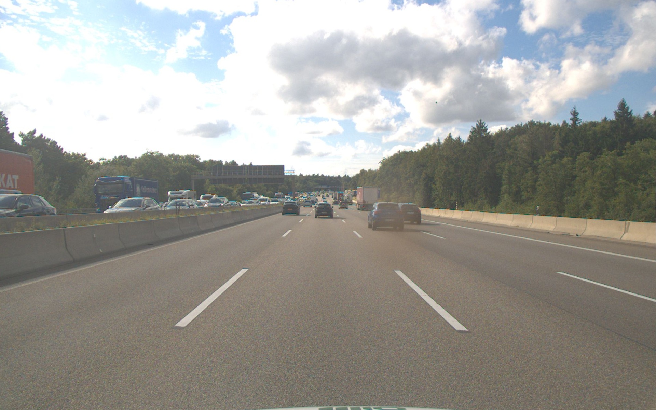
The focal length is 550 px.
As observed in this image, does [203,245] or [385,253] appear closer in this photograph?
[385,253]

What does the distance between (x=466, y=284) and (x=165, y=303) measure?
5578mm

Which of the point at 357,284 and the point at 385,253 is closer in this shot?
the point at 357,284

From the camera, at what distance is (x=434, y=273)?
12.3 metres

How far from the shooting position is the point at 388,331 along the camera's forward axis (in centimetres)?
667

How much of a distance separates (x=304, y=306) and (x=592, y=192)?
260 feet

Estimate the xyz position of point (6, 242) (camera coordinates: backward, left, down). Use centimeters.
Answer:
(-1091, 646, 76)

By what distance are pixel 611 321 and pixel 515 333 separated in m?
1.60

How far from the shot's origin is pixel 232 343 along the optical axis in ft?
19.9

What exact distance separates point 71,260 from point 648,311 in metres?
12.1

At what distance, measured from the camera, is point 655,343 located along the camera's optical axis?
6118mm

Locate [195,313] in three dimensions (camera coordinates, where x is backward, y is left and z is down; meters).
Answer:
(-7.62, 1.90, 1.47)

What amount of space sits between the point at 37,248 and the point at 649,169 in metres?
81.7

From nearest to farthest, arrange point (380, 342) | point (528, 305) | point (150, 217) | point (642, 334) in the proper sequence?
point (380, 342)
point (642, 334)
point (528, 305)
point (150, 217)

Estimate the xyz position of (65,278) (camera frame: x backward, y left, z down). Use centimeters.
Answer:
(-1079, 524, 144)

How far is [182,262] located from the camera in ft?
45.8

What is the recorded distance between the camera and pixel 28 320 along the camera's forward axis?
699cm

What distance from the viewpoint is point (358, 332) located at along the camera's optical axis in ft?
21.7

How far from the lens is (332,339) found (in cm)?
622

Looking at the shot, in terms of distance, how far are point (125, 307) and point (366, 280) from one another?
15.8 feet

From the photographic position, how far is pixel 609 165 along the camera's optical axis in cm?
7692

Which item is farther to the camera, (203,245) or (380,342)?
(203,245)

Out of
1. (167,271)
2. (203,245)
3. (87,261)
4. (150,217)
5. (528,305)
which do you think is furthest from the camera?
(150,217)
